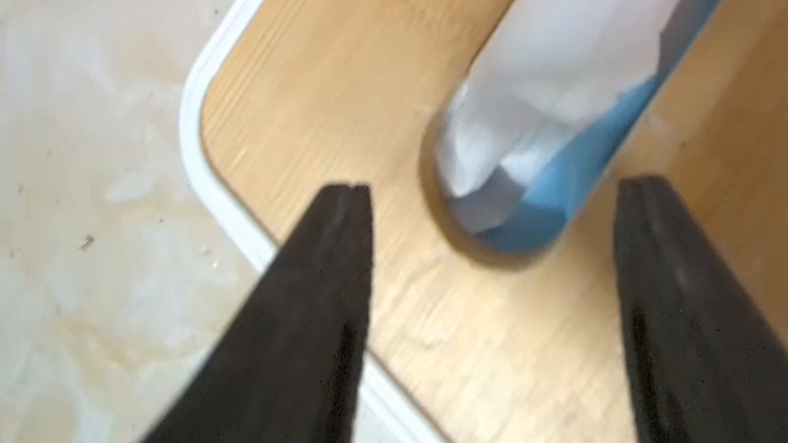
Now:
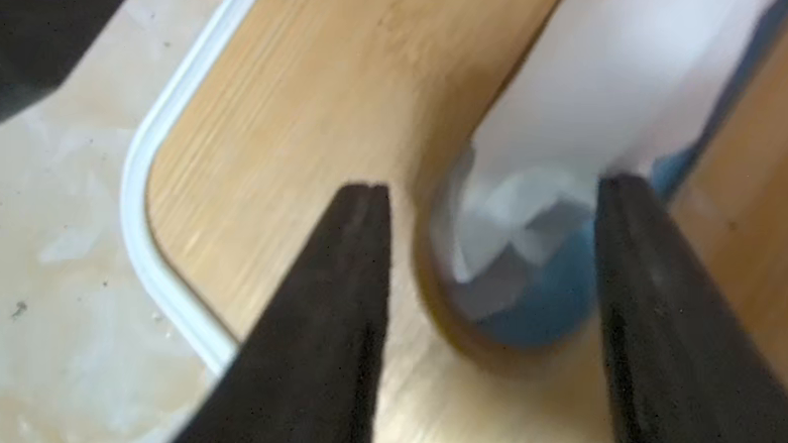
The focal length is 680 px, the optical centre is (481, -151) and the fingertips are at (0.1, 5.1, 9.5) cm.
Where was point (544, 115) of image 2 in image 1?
[524, 50]
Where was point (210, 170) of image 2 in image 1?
[253, 98]
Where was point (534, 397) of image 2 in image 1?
[518, 286]
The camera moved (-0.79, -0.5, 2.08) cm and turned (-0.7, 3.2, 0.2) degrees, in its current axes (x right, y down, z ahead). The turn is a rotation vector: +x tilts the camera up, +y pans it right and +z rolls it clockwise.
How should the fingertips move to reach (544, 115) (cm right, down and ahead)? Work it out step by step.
In image 1: (524, 50)
Lens distortion: small
Without the rotation = (524, 50) rotated by (0.7, -3.2, -0.2) degrees = (487, 41)
Parallax in y = 41 - 115 = -74 px
Pixels from centre = 41 - (-151) = 192 px
Depth = (focal length · move down - pixels from centre · move ahead) / parallax = (680 · (-0.5) - 192 · 2.08) / (-74) = (-340 - 399.36) / (-74) = -739.36 / (-74) = 10.0 cm
Right of the camera ≈ 0.9 cm
Down from the camera ≈ 3.7 cm
From the fingertips = (right, down, depth) - fingertips = (0.9, 3.7, 10.0) - (0.1, 5.1, 9.5) = (0.8, -1.4, 0.5) cm
Would closing now pinch that exact spot? maybe
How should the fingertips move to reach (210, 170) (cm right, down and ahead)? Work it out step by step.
In image 1: (253, 98)
Lens distortion: small
Without the rotation = (253, 98) rotated by (0.7, -3.2, -0.2) degrees = (212, 95)
Parallax in y = 95 - 170 = -75 px
Pixels from centre = 95 - (-151) = 246 px
Depth = (focal length · move down - pixels from centre · move ahead) / parallax = (680 · (-0.5) - 246 · 2.08) / (-75) = (-340 - 511.68) / (-75) = -851.68 / (-75) = 11.4 cm
Right of the camera ≈ -4.6 cm
Down from the camera ≈ 5.0 cm
From the fingertips = (right, down, depth) - fingertips = (-4.6, 5.0, 11.4) - (0.1, 5.1, 9.5) = (-4.7, -0.1, 1.9) cm
Would closing now pinch that exact spot? no
